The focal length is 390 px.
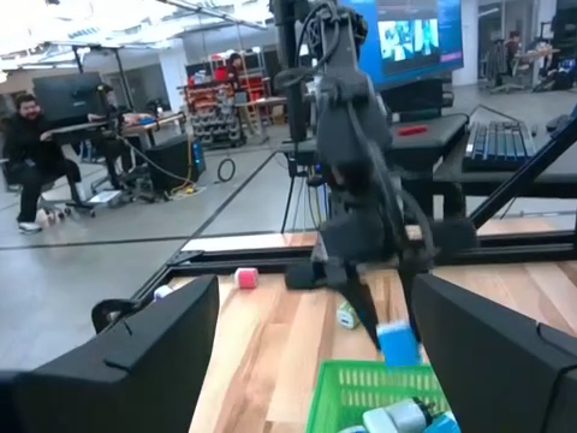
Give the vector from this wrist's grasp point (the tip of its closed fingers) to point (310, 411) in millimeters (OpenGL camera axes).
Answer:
(12, -158, -242)

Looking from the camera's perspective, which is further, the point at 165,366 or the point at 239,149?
the point at 239,149

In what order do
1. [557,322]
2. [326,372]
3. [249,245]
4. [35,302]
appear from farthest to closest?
[35,302] → [249,245] → [557,322] → [326,372]

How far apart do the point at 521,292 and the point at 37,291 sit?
317.2cm

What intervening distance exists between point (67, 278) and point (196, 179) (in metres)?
2.459

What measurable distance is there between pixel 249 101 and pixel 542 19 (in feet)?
12.998

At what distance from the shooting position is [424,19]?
1154 mm

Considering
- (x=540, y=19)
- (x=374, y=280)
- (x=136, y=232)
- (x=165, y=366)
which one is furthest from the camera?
(x=540, y=19)

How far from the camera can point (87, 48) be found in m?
5.124

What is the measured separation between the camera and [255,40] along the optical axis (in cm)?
527.5

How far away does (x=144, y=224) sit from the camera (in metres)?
3.857

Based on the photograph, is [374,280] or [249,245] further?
[249,245]

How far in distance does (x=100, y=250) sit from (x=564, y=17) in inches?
246.10

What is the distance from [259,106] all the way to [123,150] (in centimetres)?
201.9

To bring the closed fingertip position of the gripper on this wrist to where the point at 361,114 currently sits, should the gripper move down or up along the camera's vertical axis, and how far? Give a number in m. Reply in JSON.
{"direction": "up", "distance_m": 0.107}

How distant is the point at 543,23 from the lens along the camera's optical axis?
199.72 inches

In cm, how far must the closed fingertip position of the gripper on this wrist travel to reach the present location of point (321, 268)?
29.1

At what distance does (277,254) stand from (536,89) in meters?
5.987

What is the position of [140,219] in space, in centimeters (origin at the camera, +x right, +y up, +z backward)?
(-156.0, -3.2, -405.8)

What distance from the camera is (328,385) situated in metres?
0.399

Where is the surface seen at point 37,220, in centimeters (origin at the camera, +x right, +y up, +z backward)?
(-288.3, -4.9, -439.7)

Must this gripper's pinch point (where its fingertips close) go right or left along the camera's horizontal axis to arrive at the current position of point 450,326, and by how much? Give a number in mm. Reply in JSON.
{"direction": "right", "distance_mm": 28}

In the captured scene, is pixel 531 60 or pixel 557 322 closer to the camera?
pixel 557 322

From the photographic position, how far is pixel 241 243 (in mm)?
865

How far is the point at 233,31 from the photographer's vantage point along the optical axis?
525.1cm

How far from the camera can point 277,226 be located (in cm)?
329.6

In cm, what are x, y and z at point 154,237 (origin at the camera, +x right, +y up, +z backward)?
(-121.1, -19.1, -349.2)
